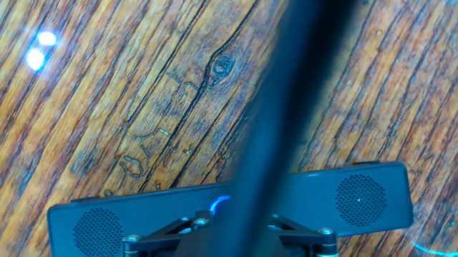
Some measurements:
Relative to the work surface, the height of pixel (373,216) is 5.9 centimetres.
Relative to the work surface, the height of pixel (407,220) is 5.9 centimetres.
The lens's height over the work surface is 34.0 centimetres.
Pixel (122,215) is 5.8 centimetres above the work surface.
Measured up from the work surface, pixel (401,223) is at 5.9 centimetres.
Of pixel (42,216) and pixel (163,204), pixel (42,216) is lower.
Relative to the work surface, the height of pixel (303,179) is 5.6 centimetres.
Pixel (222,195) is 5.5 centimetres above the work surface.
